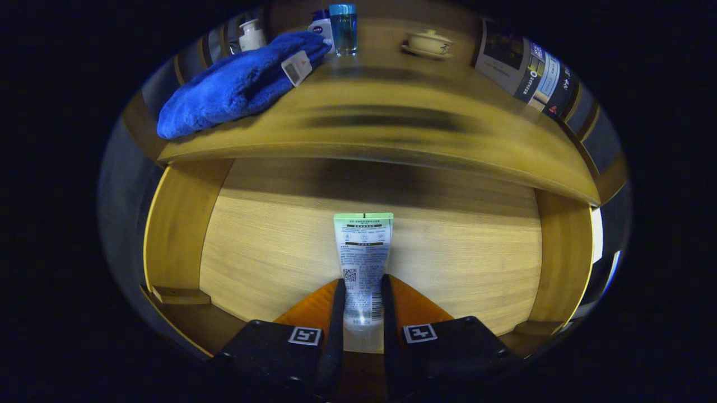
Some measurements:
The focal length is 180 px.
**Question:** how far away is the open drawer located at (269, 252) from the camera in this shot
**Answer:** 19.5 cm

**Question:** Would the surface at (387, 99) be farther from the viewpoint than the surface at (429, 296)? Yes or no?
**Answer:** no

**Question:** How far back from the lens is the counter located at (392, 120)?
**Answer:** 9.0 cm

